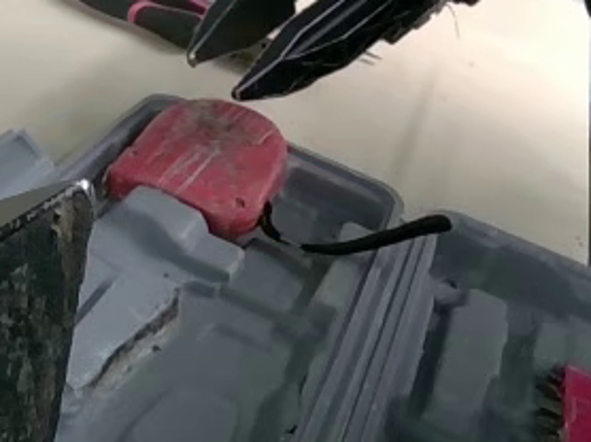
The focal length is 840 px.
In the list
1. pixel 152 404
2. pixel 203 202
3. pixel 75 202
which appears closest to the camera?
pixel 75 202

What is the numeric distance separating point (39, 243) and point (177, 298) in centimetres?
18.6

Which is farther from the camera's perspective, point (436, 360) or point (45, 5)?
point (45, 5)

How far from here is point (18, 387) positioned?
0.079 metres

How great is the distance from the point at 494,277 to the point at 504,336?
35mm

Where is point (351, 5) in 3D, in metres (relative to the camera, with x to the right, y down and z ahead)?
(0.022, -0.082, 0.311)

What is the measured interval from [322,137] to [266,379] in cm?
16.7

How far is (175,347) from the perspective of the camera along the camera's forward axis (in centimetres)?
25.4

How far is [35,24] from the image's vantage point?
16.26 inches

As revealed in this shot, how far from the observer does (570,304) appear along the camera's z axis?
1.062ft

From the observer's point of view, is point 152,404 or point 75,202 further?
point 152,404

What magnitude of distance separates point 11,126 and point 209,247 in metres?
0.107

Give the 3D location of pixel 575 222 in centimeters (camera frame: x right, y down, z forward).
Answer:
(13.0, 0.0, 39.0)

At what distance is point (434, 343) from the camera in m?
0.283

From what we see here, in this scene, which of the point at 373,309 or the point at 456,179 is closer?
the point at 373,309

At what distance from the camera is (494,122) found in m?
0.463

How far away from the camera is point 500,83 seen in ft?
1.672

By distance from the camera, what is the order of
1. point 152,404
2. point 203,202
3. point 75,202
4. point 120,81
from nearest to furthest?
point 75,202 → point 152,404 → point 203,202 → point 120,81

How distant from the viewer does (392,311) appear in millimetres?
284

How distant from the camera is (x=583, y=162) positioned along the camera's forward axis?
0.447 metres

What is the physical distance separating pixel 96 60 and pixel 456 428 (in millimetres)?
242

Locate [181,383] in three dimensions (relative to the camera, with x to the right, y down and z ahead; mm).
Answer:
(-32, 45, 244)

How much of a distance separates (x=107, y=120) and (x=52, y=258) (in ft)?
0.898
